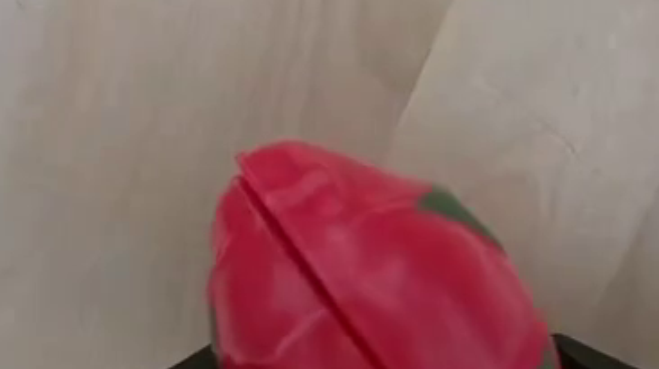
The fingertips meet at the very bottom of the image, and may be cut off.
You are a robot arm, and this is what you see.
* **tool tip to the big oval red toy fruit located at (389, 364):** 4 cm
